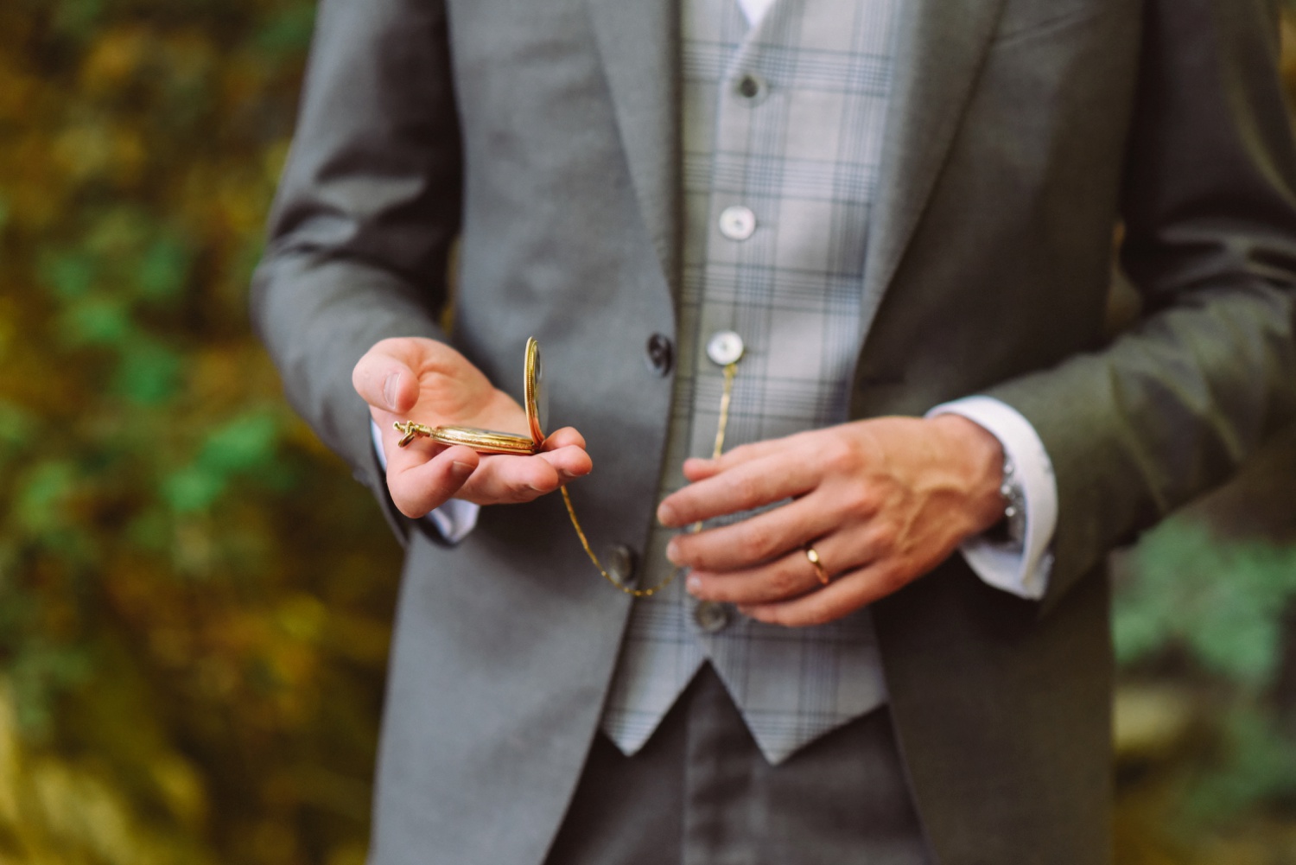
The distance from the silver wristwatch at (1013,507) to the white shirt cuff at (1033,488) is 19 mm.
